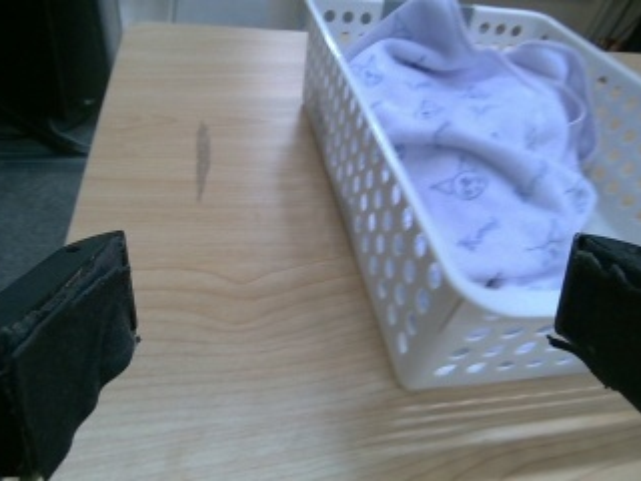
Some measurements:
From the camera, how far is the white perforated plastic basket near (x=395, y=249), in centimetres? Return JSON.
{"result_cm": 19.1}

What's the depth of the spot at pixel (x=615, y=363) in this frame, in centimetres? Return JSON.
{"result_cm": 7.9}

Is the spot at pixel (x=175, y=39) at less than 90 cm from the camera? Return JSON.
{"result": true}

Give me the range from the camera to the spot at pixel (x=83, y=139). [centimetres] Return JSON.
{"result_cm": 123.0}

